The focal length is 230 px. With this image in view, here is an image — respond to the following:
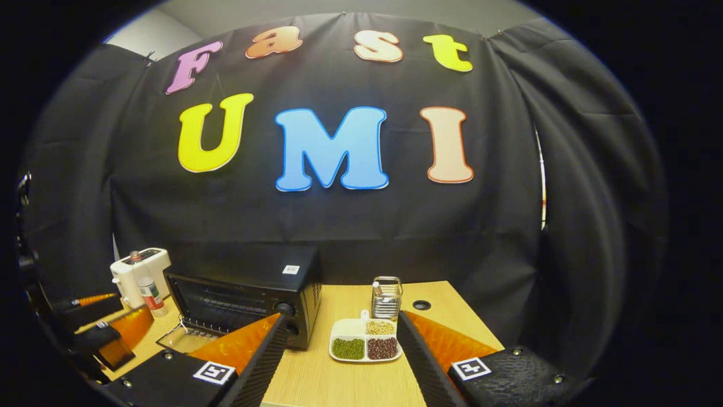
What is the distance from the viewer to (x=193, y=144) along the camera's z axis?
58.2 centimetres

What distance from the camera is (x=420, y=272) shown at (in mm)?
673

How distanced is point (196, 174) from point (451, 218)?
0.88 m

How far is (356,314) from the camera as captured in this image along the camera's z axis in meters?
0.50

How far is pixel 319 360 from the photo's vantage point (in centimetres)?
32.4

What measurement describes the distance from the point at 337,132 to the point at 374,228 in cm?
34.6

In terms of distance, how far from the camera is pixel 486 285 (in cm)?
67.3

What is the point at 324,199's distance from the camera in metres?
0.64

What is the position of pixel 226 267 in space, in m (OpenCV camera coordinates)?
(-0.293, 0.152, 0.393)

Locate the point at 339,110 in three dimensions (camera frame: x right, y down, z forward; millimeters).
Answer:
(-61, -329, 622)

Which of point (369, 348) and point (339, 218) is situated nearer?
point (369, 348)

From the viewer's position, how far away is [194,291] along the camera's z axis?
347mm

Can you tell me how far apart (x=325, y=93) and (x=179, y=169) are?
60.1cm

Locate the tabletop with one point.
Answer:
(371, 398)

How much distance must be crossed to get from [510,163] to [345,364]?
84.6 centimetres

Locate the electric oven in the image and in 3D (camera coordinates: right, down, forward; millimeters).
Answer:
[244, 299], at (-230, 212, 348)

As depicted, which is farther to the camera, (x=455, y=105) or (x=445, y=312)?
(x=455, y=105)

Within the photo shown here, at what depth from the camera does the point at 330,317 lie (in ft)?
1.60

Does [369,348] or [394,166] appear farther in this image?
[394,166]
